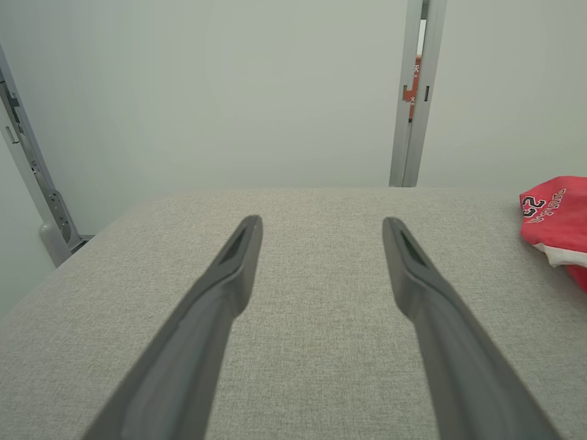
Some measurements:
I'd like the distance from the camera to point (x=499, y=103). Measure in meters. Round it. About 0.68 meters
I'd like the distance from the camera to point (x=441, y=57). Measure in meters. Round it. About 0.65 meters
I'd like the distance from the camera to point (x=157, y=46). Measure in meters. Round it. About 0.69 meters
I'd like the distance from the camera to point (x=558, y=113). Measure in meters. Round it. About 0.68 meters
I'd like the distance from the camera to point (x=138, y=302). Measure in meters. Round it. About 0.30 meters
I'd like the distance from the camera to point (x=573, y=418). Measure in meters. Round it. About 0.18 meters
